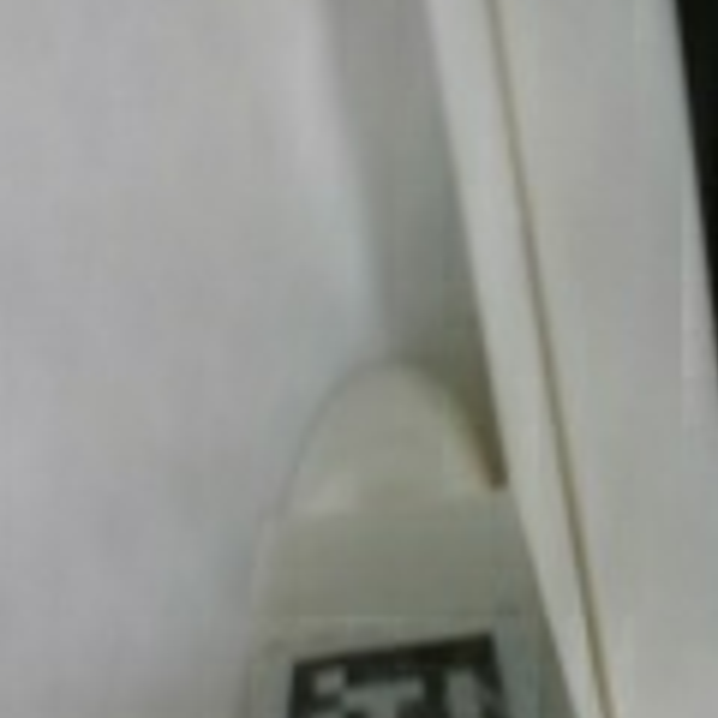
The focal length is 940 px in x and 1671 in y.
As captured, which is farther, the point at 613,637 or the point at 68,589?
the point at 68,589

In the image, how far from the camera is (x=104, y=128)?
0.142m

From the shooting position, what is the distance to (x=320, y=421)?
0.477 feet

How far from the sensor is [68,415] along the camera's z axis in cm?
14.8

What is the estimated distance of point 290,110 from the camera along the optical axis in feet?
0.463

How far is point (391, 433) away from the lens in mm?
129

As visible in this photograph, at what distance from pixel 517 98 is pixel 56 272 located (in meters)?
0.071

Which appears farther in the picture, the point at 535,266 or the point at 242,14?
the point at 242,14

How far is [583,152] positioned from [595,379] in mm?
17

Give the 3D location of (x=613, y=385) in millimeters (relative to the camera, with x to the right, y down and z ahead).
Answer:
(33, 2, 120)

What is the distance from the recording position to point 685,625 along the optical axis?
0.410ft

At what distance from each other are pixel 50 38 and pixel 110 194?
14 mm

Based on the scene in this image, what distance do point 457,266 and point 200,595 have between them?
5.0 cm

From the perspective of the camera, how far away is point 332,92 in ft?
0.461

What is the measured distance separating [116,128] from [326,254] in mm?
31

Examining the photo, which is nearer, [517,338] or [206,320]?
[517,338]

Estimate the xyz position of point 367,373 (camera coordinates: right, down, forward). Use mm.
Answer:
(1, 1, 145)

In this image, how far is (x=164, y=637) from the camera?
152 mm

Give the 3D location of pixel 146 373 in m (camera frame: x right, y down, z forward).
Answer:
(-0.032, 0.001, 0.147)

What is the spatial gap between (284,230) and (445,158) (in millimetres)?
25

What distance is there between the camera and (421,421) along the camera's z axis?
13.0 centimetres
